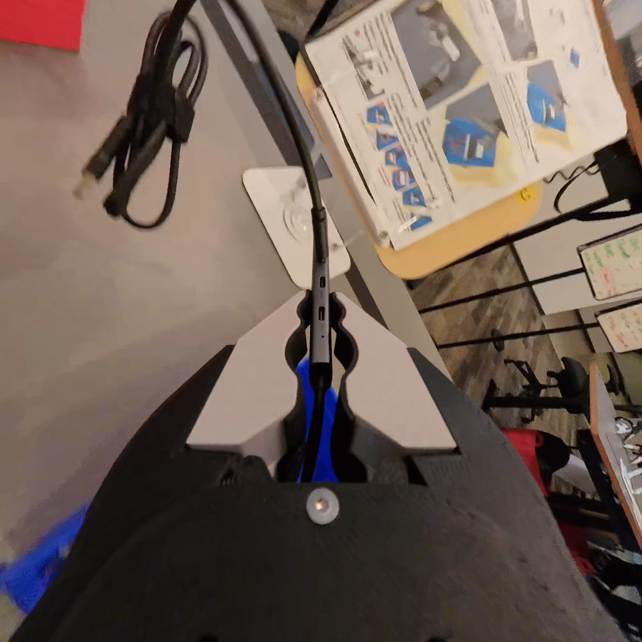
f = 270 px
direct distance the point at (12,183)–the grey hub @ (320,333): 38.4 cm.
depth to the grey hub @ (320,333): 11.1 cm.
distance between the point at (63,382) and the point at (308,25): 278.2 cm.
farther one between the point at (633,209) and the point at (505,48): The point at (633,209).
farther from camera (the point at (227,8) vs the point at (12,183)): The point at (227,8).
